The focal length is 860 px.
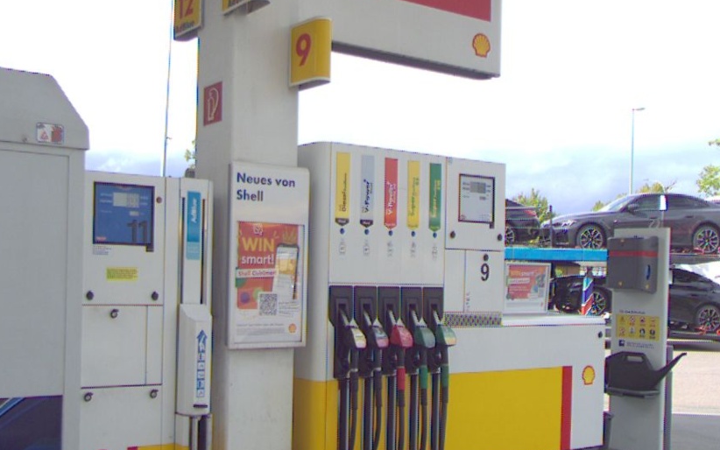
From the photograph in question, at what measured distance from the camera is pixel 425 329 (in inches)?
190

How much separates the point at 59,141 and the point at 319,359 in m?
1.72

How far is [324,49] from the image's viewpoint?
172 inches

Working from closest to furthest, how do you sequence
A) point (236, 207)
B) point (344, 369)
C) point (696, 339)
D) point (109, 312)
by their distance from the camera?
point (109, 312) < point (236, 207) < point (344, 369) < point (696, 339)

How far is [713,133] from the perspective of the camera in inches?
2950

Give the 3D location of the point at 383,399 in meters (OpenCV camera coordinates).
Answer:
(0.12, 0.91, 4.67)

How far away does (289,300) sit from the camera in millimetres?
4355

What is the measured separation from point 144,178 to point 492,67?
248cm

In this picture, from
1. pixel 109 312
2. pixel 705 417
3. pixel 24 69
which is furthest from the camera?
pixel 705 417

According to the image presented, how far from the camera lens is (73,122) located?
362 cm

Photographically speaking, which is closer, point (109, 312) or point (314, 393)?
point (109, 312)

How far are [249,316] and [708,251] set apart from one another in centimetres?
1941

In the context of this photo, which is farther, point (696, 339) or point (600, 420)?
point (696, 339)

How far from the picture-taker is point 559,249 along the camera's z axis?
21.1 m

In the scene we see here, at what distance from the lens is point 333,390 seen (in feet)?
14.6

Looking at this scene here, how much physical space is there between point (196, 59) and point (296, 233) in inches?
38.9

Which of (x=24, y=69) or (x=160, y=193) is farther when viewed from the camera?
(x=160, y=193)

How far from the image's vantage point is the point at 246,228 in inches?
164

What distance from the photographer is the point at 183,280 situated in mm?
3992

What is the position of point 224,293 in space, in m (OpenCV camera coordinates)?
(-0.65, 0.31, 4.08)

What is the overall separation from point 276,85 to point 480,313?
185 cm

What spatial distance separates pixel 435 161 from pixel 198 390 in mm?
1827

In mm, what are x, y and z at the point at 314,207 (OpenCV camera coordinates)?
(-241, -87, 4406)
